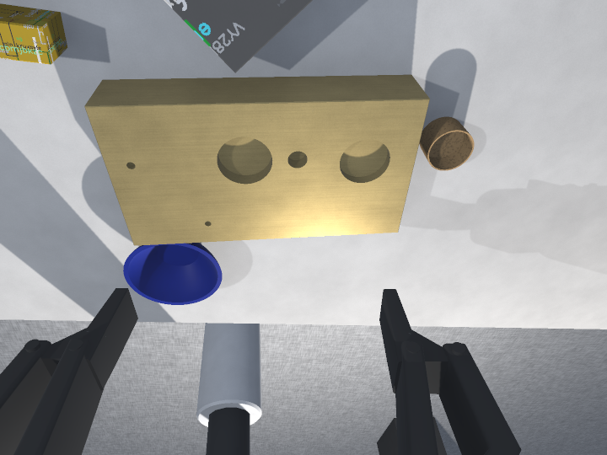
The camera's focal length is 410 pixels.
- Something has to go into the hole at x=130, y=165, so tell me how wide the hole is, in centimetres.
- 0.5 centimeters
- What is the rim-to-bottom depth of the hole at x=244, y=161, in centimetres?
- 1.1 centimeters
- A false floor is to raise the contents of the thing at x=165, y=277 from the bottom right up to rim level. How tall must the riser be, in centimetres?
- 2.8 centimeters
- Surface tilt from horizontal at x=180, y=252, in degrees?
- 0 deg
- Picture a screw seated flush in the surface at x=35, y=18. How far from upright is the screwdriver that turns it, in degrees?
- 90 deg
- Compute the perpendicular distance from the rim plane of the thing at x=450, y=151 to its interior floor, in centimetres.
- 1.6 centimeters
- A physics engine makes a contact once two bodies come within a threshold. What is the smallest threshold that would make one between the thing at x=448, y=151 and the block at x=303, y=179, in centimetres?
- 1.6 centimeters
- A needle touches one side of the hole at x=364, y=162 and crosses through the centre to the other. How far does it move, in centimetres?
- 3.5 centimeters
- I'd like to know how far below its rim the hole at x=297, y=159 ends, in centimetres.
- 1.0 centimeters
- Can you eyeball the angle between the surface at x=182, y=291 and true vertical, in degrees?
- 31 deg
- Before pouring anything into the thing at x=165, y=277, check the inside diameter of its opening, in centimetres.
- 7.4 centimeters
